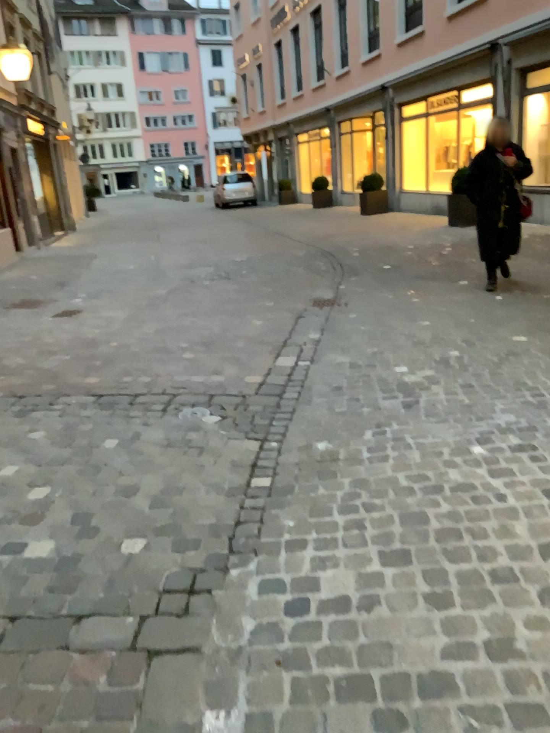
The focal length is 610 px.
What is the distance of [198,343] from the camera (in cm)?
489

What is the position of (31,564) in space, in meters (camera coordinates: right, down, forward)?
(-0.86, 0.73, 2.16)

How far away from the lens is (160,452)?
119 inches

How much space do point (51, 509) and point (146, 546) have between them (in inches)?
21.3

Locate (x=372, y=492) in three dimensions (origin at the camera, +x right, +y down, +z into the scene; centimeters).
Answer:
(40, 54, 244)

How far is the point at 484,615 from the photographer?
171 centimetres

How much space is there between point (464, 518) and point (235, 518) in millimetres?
863

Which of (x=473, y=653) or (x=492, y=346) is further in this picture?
(x=492, y=346)

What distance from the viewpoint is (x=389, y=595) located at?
184 centimetres

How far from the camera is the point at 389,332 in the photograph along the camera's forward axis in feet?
15.9

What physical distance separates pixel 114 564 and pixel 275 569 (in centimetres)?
57

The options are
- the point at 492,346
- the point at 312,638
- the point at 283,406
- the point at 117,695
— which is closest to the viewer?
the point at 117,695

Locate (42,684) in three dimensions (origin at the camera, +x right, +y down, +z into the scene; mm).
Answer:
(-619, 874, 1626)

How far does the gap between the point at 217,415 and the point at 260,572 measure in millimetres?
1495

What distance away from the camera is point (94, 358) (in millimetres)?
4691

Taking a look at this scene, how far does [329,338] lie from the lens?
4.80 m

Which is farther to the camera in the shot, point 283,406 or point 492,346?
point 492,346

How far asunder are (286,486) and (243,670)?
1010mm

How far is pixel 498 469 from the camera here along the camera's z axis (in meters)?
2.49

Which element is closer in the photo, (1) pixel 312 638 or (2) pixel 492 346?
(1) pixel 312 638

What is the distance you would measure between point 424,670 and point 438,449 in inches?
50.5

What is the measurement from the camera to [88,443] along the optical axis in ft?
10.3

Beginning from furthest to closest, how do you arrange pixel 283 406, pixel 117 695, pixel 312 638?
pixel 283 406
pixel 312 638
pixel 117 695
